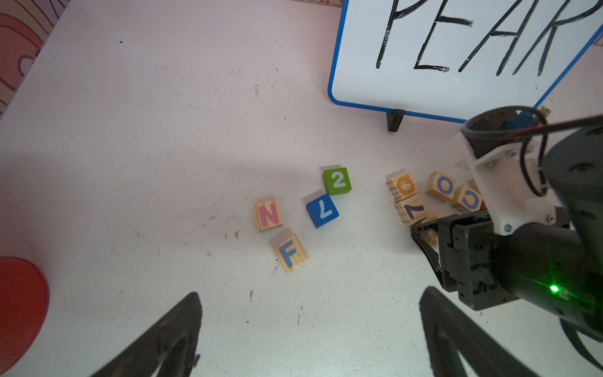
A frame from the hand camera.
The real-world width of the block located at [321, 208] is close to 3 cm.
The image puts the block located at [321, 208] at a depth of 25 cm.
